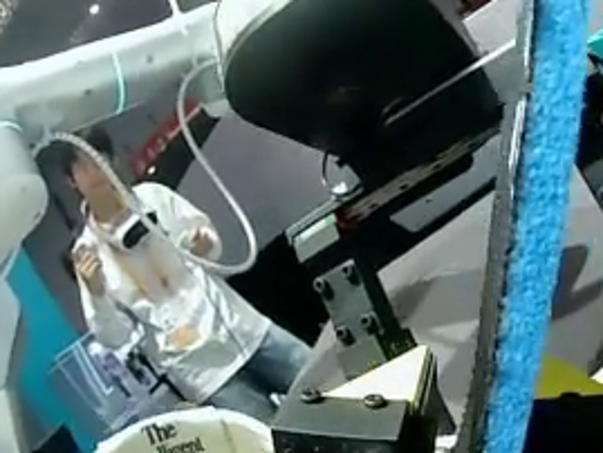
How much more depth does the surface at (x=236, y=171) have than the surface at (x=182, y=326)?

About 1565 millimetres

Need the closer of the surface at (x=126, y=48) and the surface at (x=281, y=371) to the camera.

The surface at (x=126, y=48)

Is it more than 300 millimetres from the camera to the surface at (x=386, y=106)? Write 1 for yes and 0 for no.

0

Depth of the surface at (x=355, y=234) from the viewer?

About 188 millimetres

The surface at (x=106, y=81) is how far from the camera?

About 558 millimetres

